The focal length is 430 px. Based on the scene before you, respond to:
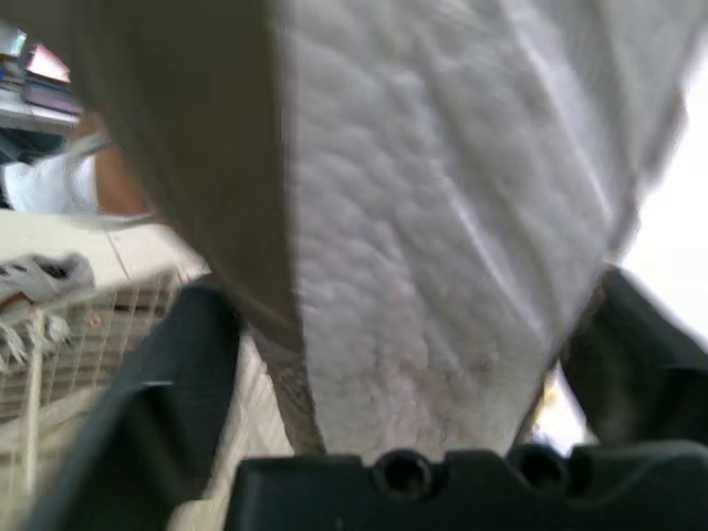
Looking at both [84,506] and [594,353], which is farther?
[594,353]

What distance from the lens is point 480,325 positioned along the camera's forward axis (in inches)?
2.69

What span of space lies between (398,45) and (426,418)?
2.39 inches

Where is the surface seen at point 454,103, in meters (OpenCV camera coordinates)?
(0.013, -0.022, 0.058)

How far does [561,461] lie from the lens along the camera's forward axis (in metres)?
0.05

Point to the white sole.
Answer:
[443, 254]

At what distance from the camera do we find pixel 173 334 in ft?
0.23

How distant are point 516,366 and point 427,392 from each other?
0.02 metres

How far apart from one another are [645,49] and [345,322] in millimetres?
57

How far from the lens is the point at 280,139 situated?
61mm

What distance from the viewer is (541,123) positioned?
60 mm

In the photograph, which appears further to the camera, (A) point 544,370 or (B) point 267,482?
(A) point 544,370

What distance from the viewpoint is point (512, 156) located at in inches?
2.42

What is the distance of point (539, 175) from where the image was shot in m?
0.06

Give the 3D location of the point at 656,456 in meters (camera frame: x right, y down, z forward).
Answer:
(0.035, 0.022, 0.051)

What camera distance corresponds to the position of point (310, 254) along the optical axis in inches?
2.63

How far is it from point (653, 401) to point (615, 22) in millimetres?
54
